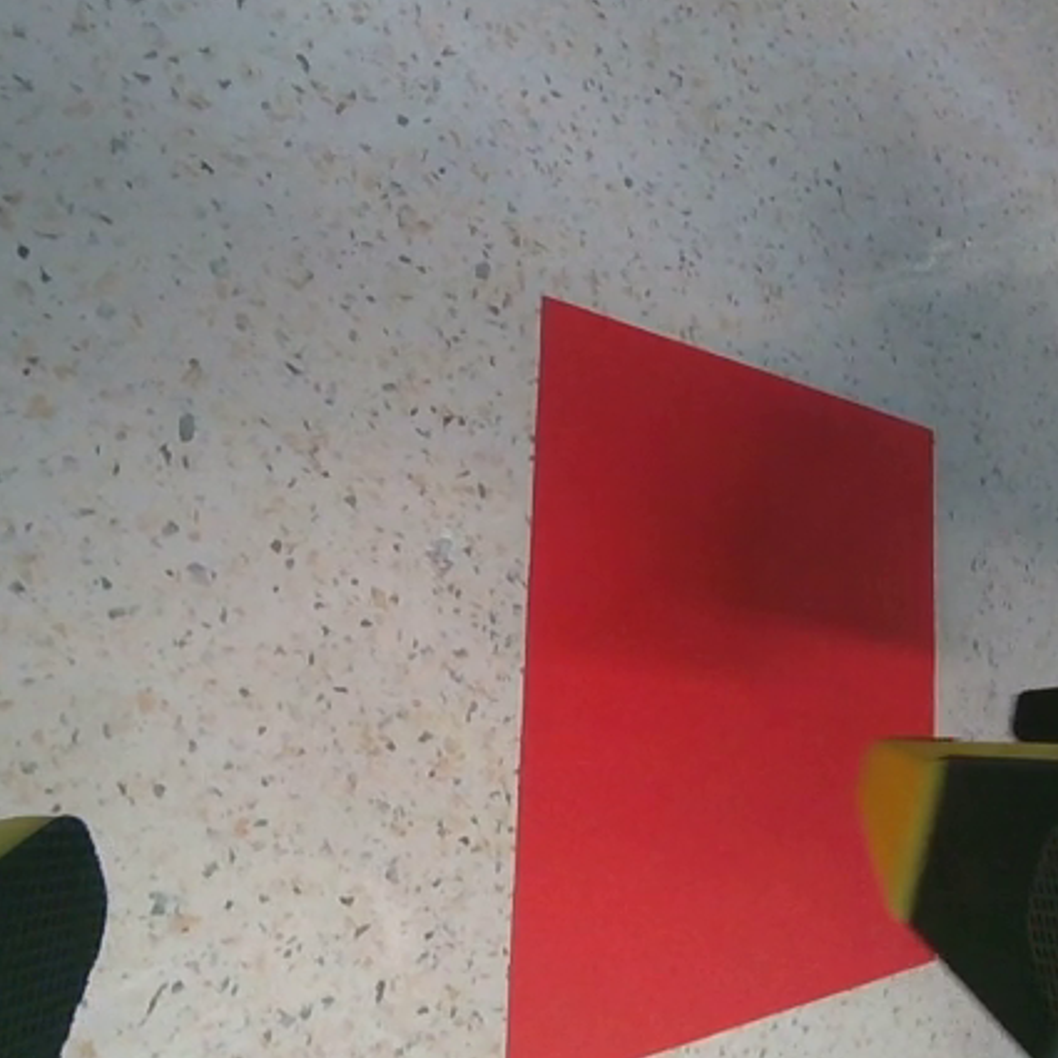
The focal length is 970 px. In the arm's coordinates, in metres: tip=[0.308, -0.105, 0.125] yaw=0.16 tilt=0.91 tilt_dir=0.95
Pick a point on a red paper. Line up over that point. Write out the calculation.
Red paper: pixel (730, 571)
Where the gripper would land: (151, 756)
Gap right in the image ≈ 0.167 m
Gap up in the image ≈ 0.042 m
Image right, in the arm's axes = (cos(yaw), sin(yaw)) = (cos(0.16), sin(0.16)) = (0.987, 0.159)
Image up, in the arm's axes = (-sin(yaw), cos(yaw)) = (-0.159, 0.987)
Move = gap right × image right + gap up × image up = 0.167 × (0.987, 0.159) + 0.042 × (-0.159, 0.987) = (0.158, 0.068) m
Goal = tip + move = (0.308, -0.105) + (0.158, 0.068) = (0.466, -0.037) m
Length of the move = √(0.158² + 0.068²) = 0.172 m
Lined up before moving (within 0.02 m)? 0.172 ≥ 0.02, so no
